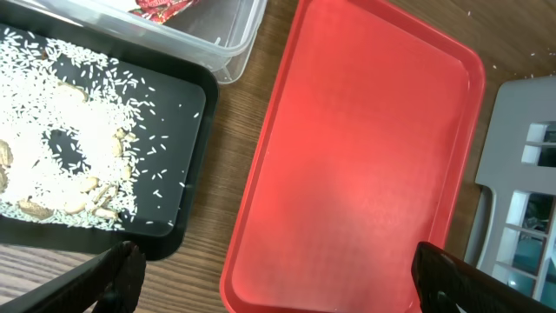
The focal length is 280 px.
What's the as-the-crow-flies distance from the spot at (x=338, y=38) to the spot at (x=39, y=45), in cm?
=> Around 30.5 cm.
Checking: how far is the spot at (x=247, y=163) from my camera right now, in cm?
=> Around 31.9 cm.
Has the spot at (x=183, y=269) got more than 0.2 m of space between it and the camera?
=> Yes.
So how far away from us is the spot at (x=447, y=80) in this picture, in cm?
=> Around 39.7 cm.
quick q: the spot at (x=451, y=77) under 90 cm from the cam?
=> Yes.
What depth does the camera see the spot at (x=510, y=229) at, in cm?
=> Around 37.5 cm.
